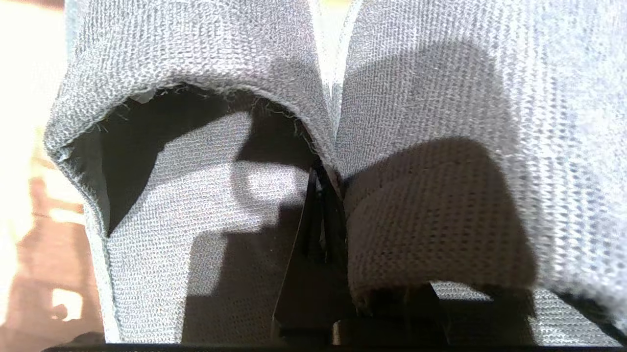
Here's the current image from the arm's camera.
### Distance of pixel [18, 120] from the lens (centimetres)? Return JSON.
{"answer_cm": 49.7}

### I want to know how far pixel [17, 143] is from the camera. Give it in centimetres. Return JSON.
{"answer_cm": 50.0}

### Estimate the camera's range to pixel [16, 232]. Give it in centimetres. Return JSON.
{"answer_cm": 50.7}

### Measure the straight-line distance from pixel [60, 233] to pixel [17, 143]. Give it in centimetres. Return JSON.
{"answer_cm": 15.8}

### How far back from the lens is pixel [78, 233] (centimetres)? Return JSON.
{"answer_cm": 49.6}

